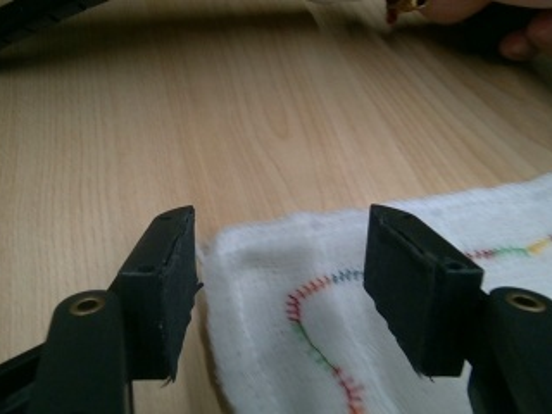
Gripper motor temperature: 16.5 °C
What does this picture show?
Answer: A gripper's two dark jaws are over a white cloth with colourful stitching on a wooden surface, with part of a person's hand at the top.
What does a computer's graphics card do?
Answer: It produces the images that are shown on the screen.
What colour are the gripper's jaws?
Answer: Black
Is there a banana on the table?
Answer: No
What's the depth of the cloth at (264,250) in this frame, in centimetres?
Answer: 13.1
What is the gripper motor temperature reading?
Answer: 16.5 °C
